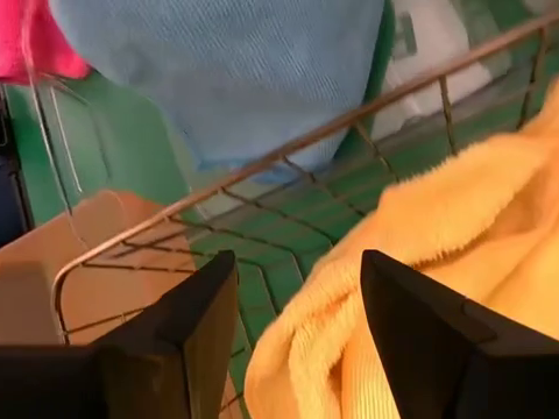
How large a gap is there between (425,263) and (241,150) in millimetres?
133

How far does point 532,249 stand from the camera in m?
0.153

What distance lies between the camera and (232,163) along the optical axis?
0.256m

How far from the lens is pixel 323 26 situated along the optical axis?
188 millimetres

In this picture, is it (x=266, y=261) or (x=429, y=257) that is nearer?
(x=429, y=257)

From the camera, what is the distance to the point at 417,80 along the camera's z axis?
11.7 cm

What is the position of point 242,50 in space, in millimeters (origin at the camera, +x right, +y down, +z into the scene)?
(-18, -75, 178)

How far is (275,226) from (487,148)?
0.482 ft

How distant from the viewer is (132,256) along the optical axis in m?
0.197

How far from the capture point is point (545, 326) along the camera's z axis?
5.87 inches

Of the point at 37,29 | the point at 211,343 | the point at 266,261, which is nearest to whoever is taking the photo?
the point at 211,343

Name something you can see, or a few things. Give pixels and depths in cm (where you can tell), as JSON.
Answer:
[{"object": "rectangular wire basket", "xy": [276, 157]}, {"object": "yellow towel", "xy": [474, 246], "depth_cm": 16.3}]

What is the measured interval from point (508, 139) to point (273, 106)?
4.61 inches

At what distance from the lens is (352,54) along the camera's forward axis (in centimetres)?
20.7

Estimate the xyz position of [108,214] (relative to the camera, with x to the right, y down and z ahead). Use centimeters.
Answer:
(-12.1, 0.4, 26.3)

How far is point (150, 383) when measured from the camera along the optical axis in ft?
0.149

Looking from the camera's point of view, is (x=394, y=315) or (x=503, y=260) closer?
(x=394, y=315)

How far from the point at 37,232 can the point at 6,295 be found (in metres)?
0.102
